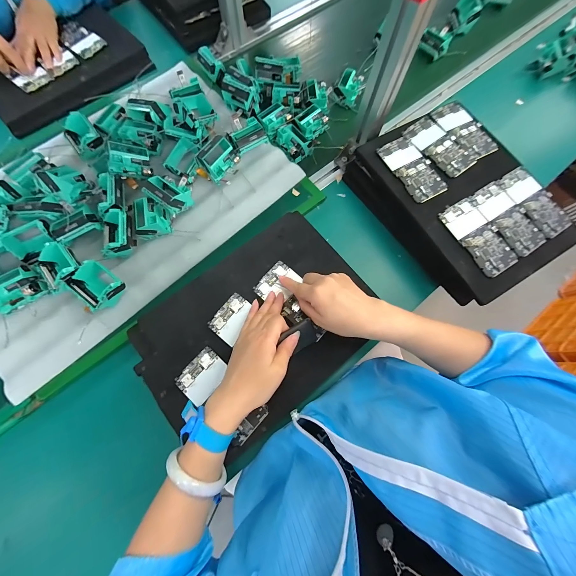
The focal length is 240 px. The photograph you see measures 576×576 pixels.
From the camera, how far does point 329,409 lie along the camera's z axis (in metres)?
0.31

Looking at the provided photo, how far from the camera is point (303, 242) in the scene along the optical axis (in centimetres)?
40.7

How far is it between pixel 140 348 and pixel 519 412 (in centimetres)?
44.5

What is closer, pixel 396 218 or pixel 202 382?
pixel 202 382

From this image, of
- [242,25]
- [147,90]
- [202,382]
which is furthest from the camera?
[242,25]

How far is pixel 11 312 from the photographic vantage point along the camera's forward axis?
1.268ft

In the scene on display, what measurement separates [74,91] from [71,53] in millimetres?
84

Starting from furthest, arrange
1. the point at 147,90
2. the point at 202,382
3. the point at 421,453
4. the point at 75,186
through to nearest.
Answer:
the point at 147,90 > the point at 75,186 > the point at 202,382 > the point at 421,453

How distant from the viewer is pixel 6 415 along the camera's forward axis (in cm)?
35.7

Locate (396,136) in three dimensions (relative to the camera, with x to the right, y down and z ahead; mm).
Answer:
(196, -274, 441)

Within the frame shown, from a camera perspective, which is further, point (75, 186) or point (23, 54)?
point (23, 54)

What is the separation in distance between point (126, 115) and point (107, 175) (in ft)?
0.48

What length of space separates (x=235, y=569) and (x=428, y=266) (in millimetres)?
477

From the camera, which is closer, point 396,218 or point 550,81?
point 396,218

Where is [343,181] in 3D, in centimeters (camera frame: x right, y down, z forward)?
(11.7, -22.4, 51.2)

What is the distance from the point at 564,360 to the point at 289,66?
1241mm

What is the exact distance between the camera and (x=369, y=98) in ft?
1.32

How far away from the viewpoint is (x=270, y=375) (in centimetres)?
28.0

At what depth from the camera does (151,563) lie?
22.5 centimetres

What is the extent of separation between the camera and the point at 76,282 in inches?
15.43

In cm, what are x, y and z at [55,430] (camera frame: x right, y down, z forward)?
(-36.3, 22.1, 37.9)

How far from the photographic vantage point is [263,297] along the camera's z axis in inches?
14.98

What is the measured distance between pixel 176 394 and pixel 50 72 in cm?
71.8
